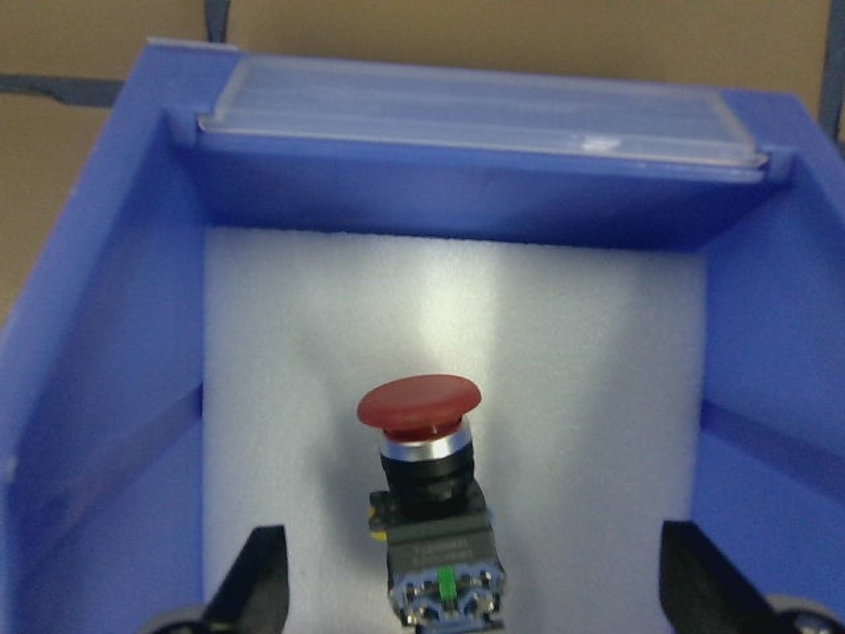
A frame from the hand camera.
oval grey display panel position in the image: no oval grey display panel visible
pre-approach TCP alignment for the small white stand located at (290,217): no small white stand in view
